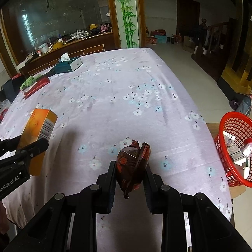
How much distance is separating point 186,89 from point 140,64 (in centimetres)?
139.0

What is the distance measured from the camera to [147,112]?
0.290 metres

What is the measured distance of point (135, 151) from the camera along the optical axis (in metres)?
0.104

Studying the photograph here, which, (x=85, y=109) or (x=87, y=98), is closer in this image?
(x=85, y=109)

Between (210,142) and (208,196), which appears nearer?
(208,196)

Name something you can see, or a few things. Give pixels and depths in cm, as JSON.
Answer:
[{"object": "red basket", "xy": [227, 122], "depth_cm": 23.9}, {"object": "brown wrapper", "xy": [132, 165], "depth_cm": 9.5}, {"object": "table", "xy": [130, 87], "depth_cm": 36.3}]

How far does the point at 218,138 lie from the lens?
8.66 inches

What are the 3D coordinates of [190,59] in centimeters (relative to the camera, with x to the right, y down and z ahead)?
(159.5, -169.2, 231.6)

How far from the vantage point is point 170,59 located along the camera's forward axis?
7.499 ft

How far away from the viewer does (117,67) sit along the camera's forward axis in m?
0.477

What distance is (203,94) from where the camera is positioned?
146.1 cm

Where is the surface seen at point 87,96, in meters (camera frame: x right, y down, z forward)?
(-0.122, -0.094, 0.361)

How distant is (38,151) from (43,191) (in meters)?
0.141

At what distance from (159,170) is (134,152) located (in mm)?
122

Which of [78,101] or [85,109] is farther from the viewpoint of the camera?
[78,101]

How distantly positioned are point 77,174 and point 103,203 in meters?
0.175

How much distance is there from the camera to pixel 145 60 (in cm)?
49.5

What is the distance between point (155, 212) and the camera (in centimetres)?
6.0
